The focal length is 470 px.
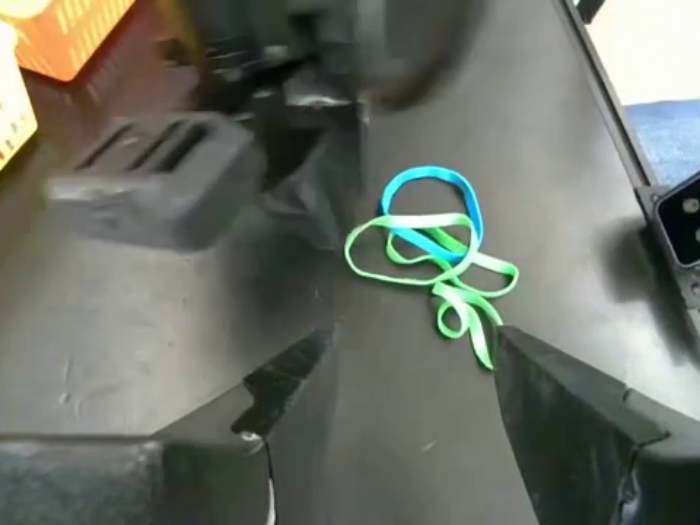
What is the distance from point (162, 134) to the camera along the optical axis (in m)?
0.12

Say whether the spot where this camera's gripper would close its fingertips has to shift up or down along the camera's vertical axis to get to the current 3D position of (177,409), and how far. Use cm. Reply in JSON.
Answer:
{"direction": "down", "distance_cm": 4.4}

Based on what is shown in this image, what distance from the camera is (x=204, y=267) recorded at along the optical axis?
0.772 feet

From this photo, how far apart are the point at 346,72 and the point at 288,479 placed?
0.524 feet

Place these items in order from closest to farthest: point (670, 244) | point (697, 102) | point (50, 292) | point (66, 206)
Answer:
1. point (66, 206)
2. point (50, 292)
3. point (670, 244)
4. point (697, 102)

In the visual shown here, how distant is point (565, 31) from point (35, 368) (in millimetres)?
394

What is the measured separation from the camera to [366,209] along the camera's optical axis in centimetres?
26.1

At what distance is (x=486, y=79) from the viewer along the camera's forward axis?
315 mm

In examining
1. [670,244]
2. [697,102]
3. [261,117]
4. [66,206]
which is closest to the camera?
[66,206]

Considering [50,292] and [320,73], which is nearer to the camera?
[320,73]

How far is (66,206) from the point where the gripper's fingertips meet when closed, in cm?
8.9

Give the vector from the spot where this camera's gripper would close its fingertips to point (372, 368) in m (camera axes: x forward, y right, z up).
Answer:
(0.116, -0.002, -0.030)

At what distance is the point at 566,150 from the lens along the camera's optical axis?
0.30m

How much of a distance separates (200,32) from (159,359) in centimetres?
14.0

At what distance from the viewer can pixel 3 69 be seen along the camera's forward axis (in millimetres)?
213

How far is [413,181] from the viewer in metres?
0.27

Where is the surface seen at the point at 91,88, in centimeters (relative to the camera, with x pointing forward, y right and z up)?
(27.2, -14.7, 9.9)

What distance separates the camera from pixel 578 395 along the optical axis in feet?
0.23

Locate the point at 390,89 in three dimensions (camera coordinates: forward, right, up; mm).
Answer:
(299, 26, 109)

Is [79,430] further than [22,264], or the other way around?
[22,264]

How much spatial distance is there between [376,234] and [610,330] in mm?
136

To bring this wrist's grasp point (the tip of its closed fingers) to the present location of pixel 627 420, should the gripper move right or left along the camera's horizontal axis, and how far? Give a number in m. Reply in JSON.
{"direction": "right", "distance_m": 0.025}

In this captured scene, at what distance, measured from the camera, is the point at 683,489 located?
46mm

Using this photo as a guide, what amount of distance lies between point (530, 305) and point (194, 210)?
0.634ft

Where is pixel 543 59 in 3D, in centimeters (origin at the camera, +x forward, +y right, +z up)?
(33.1, 13.7, 14.4)

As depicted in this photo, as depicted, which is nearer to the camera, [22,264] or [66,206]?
[66,206]

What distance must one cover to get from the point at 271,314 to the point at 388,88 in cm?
16.5
